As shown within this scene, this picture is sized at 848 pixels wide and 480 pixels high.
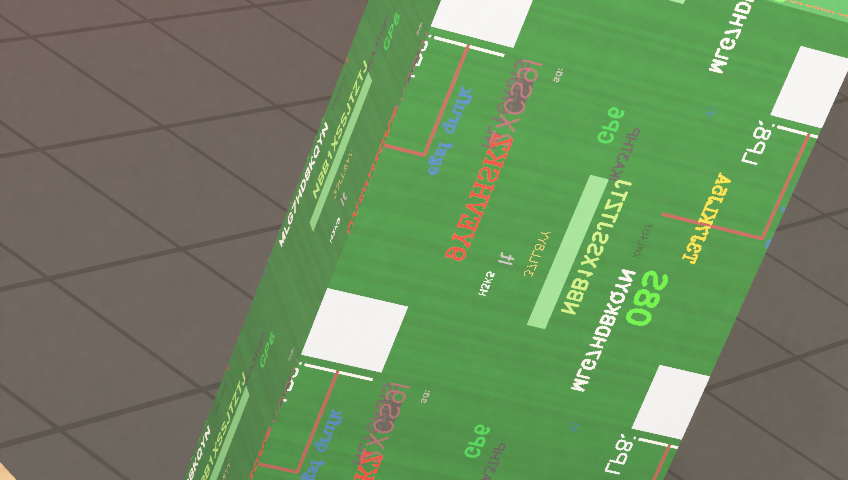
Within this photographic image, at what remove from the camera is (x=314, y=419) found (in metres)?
0.73

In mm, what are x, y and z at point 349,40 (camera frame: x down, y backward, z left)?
(-63, -1103, 23)

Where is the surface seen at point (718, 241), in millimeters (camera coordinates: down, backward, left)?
(0, -731, -61)

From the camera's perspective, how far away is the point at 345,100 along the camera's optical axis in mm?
733

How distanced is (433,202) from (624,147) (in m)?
0.04

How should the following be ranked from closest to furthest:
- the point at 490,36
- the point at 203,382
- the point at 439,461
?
the point at 490,36 → the point at 439,461 → the point at 203,382

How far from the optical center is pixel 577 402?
742mm

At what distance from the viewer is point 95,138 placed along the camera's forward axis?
966 millimetres

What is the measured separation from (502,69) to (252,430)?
10.0cm

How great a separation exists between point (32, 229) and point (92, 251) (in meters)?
0.02

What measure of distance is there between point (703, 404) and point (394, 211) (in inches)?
10.31

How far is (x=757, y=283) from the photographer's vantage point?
104.6 centimetres

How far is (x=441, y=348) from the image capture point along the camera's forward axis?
0.73m

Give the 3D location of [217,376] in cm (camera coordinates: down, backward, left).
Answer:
(3.4, -86.6, 5.1)

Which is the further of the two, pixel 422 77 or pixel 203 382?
pixel 203 382

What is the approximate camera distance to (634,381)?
2.437ft

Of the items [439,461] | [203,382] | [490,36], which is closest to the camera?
[490,36]

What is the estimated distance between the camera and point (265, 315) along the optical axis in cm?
75.1

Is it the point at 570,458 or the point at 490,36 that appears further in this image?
the point at 570,458

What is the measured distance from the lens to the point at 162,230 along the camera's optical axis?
92.9 cm

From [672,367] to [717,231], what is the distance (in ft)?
0.11

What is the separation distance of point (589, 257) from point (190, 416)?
152mm
